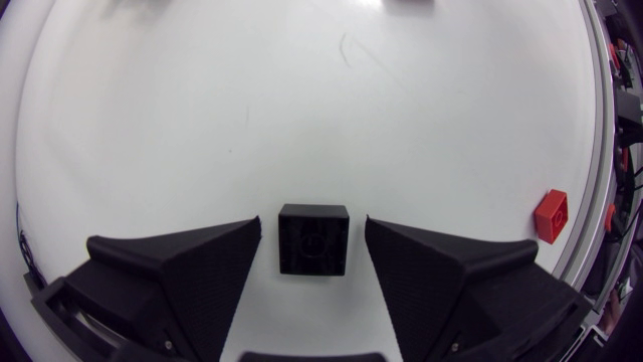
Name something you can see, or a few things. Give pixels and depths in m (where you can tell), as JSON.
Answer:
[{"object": "black brick", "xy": [313, 239], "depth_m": 0.100}, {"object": "red brick", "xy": [552, 213]}]

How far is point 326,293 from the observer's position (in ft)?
0.415

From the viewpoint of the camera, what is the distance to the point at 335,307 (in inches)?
5.03

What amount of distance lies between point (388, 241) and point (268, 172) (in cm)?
7.0

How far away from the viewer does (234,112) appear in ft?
0.384

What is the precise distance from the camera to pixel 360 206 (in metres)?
0.120

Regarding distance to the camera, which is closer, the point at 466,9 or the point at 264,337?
the point at 466,9

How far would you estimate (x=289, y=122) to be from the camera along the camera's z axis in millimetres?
117

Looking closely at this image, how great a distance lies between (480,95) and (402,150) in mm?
69

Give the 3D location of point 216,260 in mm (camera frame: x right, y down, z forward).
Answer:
(-31, 31, 65)

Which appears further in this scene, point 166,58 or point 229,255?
point 166,58

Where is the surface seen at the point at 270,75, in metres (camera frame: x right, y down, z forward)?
(-0.022, -0.047, 0.114)

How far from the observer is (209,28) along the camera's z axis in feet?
0.367

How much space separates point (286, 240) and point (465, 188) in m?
0.109

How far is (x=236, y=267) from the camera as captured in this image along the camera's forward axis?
80 millimetres

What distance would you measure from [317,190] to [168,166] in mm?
93

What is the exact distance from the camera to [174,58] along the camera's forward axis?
4.51 inches

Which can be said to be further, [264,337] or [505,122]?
[264,337]
